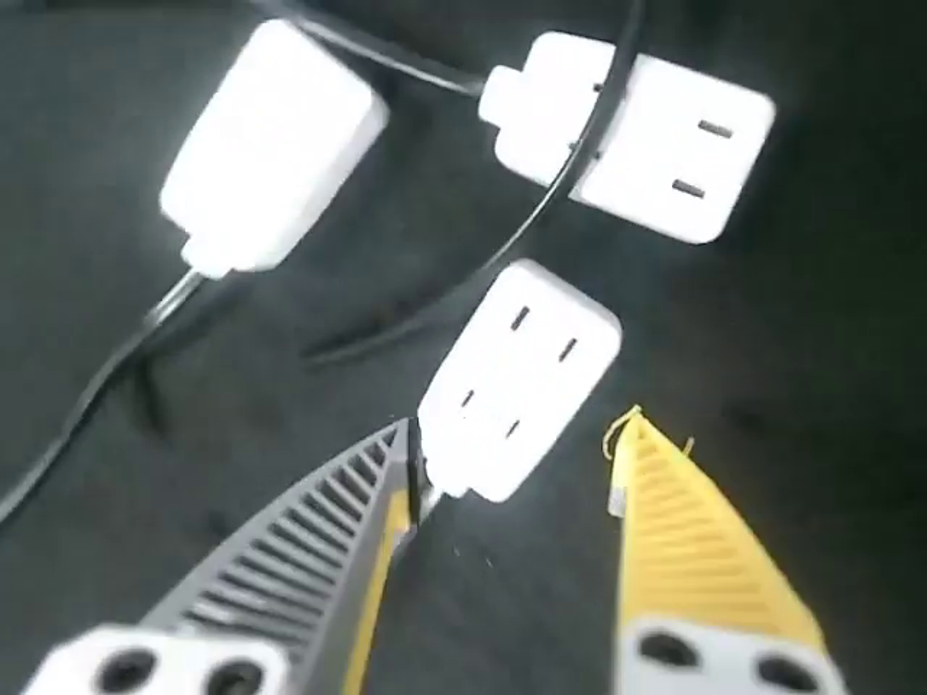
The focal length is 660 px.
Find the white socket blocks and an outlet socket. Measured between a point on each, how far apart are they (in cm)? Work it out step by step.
White socket blocks: pixel (271, 141), depth ≈ 14.6 cm
Outlet socket: pixel (525, 380), depth ≈ 14.2 cm
Gap in the image plane ≈ 7.6 cm
Depth gap = 14.6 - 14.2 = 0.4 cm
Straight-line distance = √(gap in the image plane² + depth gap²) = √(7.6² + 0.4²) = 7.6 cm
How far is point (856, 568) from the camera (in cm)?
15.4
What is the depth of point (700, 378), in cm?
15.3
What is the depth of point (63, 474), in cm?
19.6
